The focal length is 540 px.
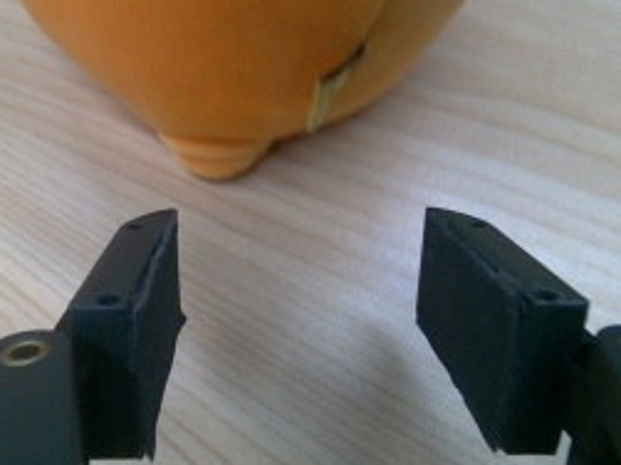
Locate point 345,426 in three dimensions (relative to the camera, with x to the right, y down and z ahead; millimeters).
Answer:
(7, 42, 119)

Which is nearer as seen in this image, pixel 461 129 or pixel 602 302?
pixel 602 302

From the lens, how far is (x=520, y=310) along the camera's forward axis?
7.3 centimetres

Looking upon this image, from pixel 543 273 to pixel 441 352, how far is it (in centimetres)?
2.3

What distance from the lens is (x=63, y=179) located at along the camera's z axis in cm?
14.0

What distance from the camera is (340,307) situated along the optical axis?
0.130 meters

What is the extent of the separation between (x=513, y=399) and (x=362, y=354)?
0.053 m

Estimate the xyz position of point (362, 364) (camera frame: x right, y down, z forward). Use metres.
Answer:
(0.011, 0.030, 0.125)

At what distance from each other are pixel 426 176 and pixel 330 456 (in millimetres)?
75

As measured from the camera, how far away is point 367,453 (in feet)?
0.383

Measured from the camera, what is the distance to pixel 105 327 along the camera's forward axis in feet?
0.217

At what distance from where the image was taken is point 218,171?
13.7 cm

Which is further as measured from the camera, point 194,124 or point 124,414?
point 194,124

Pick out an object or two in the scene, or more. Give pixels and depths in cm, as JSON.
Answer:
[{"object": "toy", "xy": [251, 25], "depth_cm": 9.1}]

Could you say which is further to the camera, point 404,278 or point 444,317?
point 404,278

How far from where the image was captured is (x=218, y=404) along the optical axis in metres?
0.118

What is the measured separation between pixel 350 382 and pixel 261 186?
55 millimetres

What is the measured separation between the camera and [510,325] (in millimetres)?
74
